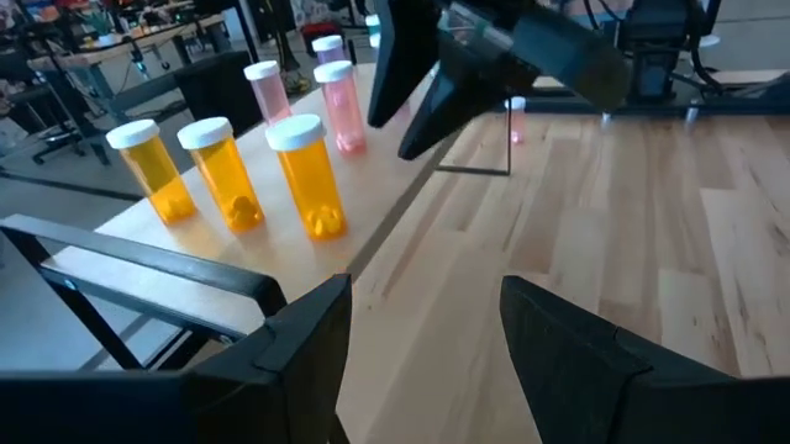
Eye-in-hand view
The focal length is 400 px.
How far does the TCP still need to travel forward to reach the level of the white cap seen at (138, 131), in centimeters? Ignoring sideways offset, the white cap seen at (138, 131) is ahead of the fingertips along the approach axis by 13.6 centimeters.
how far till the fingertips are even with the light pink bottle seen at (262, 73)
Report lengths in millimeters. The along-axis distance from the fingertips to the light pink bottle seen at (262, 73) works out to 229 millimeters.
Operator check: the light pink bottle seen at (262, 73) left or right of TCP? Horizontally, the light pink bottle seen at (262, 73) is offset from the gripper to the left.
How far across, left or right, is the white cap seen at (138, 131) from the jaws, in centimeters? Taken left-right from the claw, the white cap seen at (138, 131) is located 16.0 centimeters left.
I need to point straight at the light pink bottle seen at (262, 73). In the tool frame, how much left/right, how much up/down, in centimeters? Aligning the claw with the light pink bottle seen at (262, 73) in the gripper's own frame takes 11.4 centimeters left and 6.1 centimeters up.
